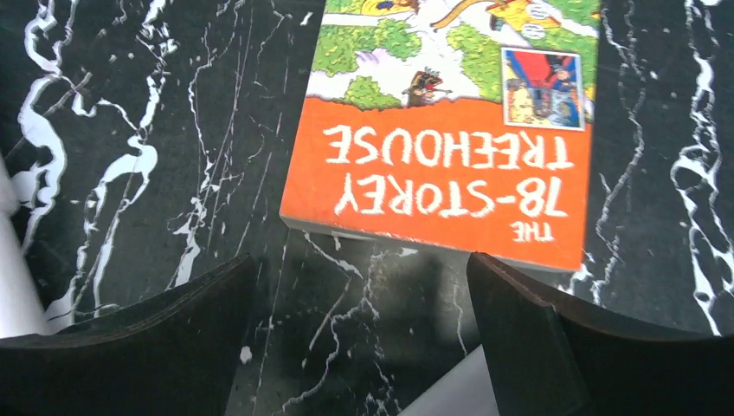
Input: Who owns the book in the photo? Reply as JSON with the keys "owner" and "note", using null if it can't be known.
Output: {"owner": null, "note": "The photo doesn't show who owns the book, so I can't tell."}
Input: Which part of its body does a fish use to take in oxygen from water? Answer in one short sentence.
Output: A fish uses its gills to take in oxygen from water.
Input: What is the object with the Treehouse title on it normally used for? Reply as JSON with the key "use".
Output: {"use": "reading"}
Input: Please report the distance between the lens and the orange book at pixel (450, 130). In centimeters, please.
Output: 16.2 cm.
Input: Is the point at (9, 256) nearer the camera than the point at (267, 60), or is it the reverse?
Output: The point at (9, 256).
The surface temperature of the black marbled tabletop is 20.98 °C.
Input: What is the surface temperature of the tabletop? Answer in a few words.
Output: 20.98 °C
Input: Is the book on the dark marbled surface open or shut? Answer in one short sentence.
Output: The book is shut.
